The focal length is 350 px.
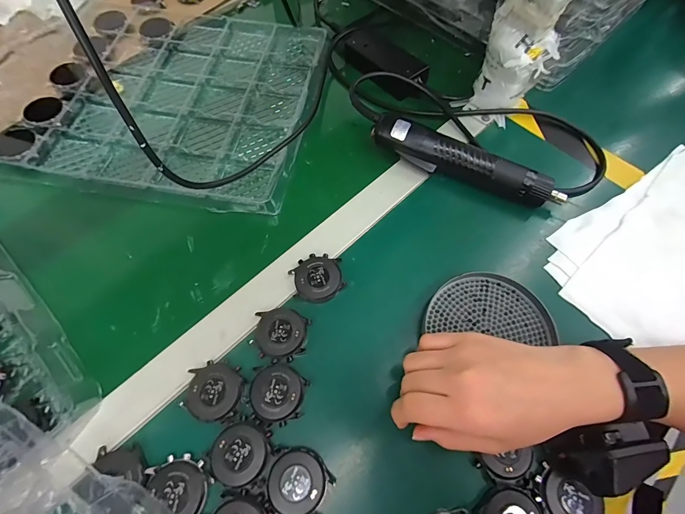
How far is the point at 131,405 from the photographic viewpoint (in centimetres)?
30.8

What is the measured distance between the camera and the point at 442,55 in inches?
20.14

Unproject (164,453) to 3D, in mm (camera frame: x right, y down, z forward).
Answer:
(-141, 155, 290)

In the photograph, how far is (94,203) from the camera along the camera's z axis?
407 mm

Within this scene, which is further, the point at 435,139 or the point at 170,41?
the point at 170,41

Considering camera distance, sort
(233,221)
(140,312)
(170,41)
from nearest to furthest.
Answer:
(140,312)
(233,221)
(170,41)

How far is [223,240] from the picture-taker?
38.0cm

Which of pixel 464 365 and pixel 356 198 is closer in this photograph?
pixel 464 365

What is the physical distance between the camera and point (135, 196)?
0.41 metres

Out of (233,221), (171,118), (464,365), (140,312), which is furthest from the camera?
(171,118)

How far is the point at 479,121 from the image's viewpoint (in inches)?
17.24

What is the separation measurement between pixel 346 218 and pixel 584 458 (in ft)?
0.92

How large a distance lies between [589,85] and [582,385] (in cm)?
75.9

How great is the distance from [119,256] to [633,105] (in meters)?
0.86

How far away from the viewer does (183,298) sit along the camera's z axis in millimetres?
356

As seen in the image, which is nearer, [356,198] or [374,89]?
[356,198]

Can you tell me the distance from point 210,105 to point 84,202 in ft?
0.62

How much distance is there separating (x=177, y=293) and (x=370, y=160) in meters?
0.26

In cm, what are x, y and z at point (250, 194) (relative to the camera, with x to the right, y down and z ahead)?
(-10.4, -7.1, 40.0)

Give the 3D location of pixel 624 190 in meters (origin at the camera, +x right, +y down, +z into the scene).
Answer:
(0.319, -0.076, 0.389)

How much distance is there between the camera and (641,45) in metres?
0.60

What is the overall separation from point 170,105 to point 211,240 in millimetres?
208

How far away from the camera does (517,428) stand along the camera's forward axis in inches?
8.86
